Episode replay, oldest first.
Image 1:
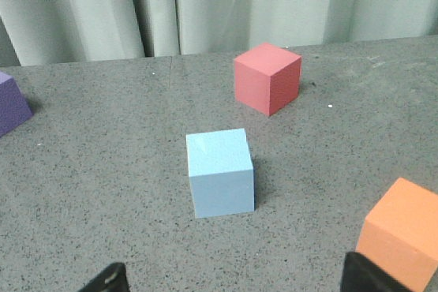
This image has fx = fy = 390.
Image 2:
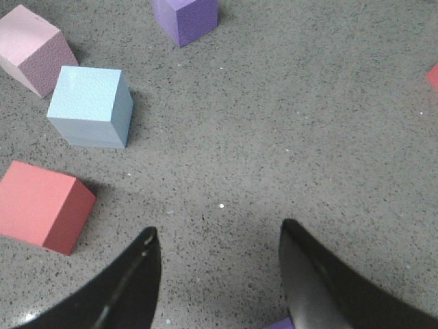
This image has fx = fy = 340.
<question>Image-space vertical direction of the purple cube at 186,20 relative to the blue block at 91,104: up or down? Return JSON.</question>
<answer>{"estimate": "up"}</answer>
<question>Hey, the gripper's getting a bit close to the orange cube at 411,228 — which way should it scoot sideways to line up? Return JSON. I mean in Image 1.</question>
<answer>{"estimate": "right"}</answer>
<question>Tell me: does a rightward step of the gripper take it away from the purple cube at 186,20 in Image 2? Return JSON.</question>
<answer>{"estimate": true}</answer>
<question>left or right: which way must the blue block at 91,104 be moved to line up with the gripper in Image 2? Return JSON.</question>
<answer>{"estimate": "right"}</answer>
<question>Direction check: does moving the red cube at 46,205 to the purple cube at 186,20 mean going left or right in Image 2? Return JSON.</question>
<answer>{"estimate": "right"}</answer>
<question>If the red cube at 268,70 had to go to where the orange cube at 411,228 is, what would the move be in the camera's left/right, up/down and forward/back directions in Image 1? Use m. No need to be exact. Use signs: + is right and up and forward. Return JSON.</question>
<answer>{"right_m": 0.09, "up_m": -0.17, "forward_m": -0.17}</answer>
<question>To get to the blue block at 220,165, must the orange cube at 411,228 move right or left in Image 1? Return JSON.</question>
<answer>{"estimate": "left"}</answer>
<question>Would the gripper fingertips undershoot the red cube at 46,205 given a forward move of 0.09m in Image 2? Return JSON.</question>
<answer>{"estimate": true}</answer>
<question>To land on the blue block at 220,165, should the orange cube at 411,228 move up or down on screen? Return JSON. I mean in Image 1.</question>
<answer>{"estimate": "up"}</answer>
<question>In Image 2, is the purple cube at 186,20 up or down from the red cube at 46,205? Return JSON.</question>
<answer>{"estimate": "up"}</answer>
